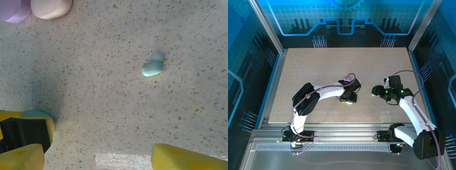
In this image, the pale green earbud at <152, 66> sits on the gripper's right.
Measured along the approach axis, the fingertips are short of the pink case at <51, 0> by 0.182 meters.
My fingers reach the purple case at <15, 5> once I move 0.121 meters to the left, 0.064 meters up and 0.221 meters forward.
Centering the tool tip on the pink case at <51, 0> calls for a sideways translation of 0.057 meters to the left.
